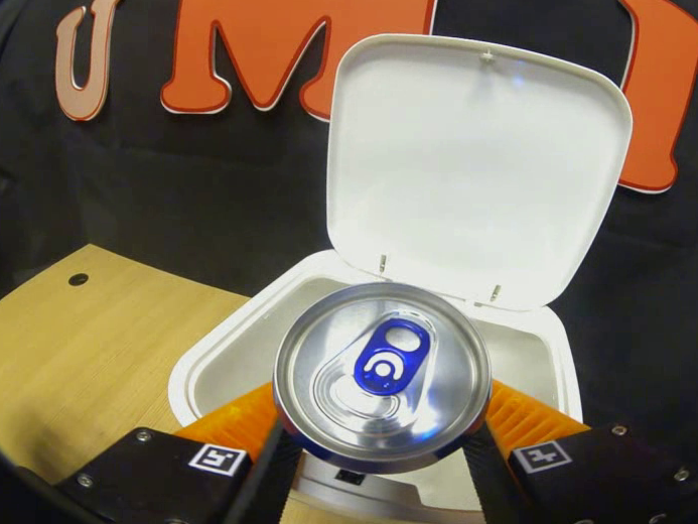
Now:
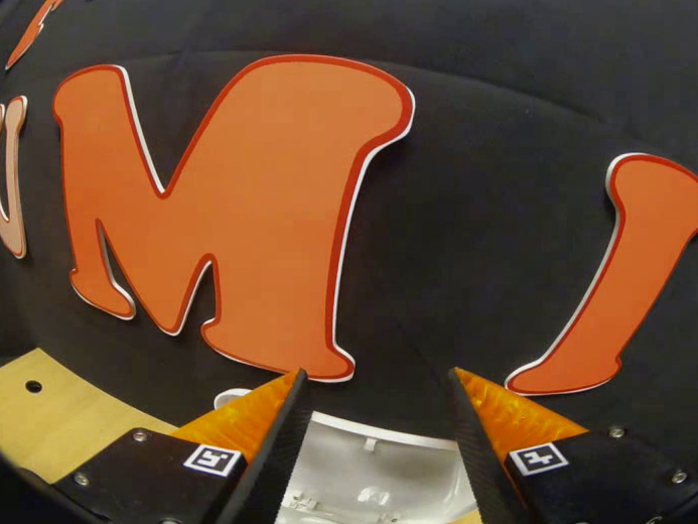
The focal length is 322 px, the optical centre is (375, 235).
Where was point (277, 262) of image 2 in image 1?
[383, 20]
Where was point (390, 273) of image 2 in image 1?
[470, 29]
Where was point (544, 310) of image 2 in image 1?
hidden
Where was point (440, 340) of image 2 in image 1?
hidden
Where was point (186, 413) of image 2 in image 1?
[254, 232]
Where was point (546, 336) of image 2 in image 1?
hidden
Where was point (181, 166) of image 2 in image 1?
out of view
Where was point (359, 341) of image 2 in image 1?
hidden
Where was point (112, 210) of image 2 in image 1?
[232, 10]
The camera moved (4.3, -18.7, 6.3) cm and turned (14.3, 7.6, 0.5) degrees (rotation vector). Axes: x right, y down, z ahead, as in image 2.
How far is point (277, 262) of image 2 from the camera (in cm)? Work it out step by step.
Match in image 1: (383, 20)
Lens distortion: too large to triangulate
Estimated depth ≈ 22.8 cm
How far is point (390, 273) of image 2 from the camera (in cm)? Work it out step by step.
Match in image 1: (470, 29)
Lens distortion: too large to triangulate
Estimated depth ≈ 23.1 cm
